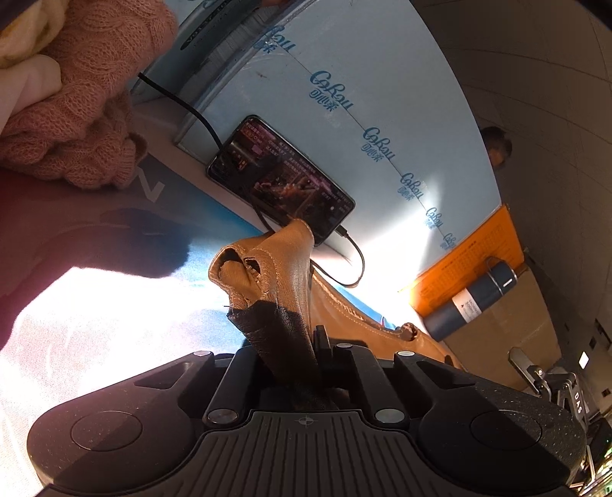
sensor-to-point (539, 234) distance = 3662 mm
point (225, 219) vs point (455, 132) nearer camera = point (225, 219)
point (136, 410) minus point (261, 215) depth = -212 mm
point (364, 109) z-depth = 259 mm
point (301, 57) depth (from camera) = 208 mm
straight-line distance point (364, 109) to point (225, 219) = 179 mm
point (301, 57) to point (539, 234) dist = 5265 mm
